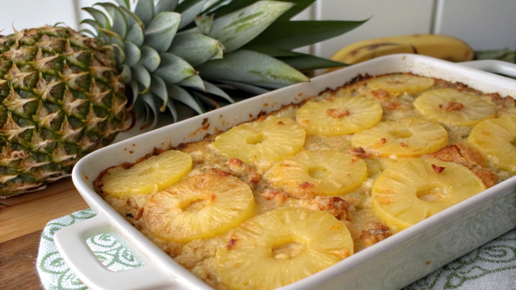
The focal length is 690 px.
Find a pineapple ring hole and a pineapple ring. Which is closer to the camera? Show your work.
Pineapple ring hole: pixel (287, 249), depth ≈ 45.9 cm
Pineapple ring: pixel (199, 207), depth ≈ 51.2 cm
Depths: 45.9 < 51.2
Answer: pineapple ring hole
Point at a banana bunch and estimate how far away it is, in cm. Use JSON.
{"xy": [406, 47], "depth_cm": 87.2}
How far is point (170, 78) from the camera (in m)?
0.680
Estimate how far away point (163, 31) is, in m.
0.669
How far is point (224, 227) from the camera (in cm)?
48.7
